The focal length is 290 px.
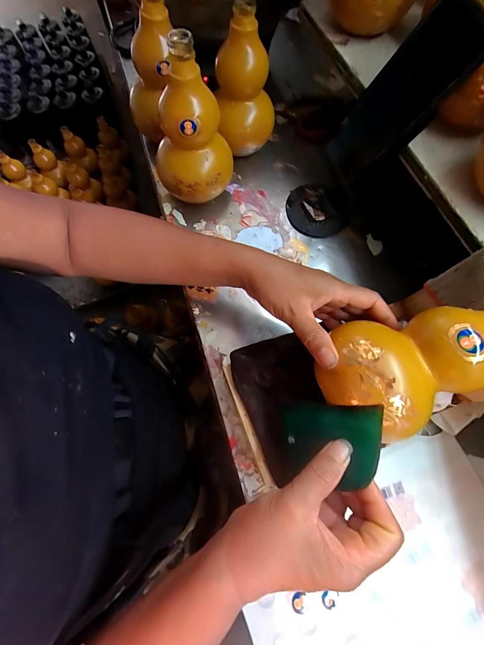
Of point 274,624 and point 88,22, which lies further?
point 88,22

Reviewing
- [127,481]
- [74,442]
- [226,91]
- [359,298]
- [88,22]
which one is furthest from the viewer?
[88,22]

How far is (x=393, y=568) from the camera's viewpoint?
11.87 inches

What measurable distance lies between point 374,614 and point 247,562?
193 mm

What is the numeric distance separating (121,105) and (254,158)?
989 mm

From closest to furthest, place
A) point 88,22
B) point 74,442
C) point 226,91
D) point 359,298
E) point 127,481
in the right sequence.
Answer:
1. point 74,442
2. point 359,298
3. point 127,481
4. point 226,91
5. point 88,22

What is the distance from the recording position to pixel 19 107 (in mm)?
874

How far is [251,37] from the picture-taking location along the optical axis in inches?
12.71

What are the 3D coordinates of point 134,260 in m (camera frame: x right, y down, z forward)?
(-0.110, -0.064, 0.282)

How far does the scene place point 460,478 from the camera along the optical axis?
1.087 ft

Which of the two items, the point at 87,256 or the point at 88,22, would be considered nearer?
the point at 87,256

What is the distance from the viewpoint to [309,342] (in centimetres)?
24.4

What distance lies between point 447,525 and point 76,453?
1.207 ft

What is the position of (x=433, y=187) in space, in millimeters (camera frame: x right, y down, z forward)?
(191, -136, 290)

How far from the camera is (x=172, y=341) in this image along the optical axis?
1.545 feet

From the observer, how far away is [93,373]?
24.1 cm

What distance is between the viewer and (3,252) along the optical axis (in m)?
0.231

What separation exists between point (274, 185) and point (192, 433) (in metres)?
0.389

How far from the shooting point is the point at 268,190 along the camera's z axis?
16.72 inches

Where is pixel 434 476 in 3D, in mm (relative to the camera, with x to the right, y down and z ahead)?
(208, 167, 329)

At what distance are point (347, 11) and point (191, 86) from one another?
0.233 meters

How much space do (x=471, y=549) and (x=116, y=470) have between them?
363 millimetres

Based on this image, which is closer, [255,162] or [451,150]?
[451,150]
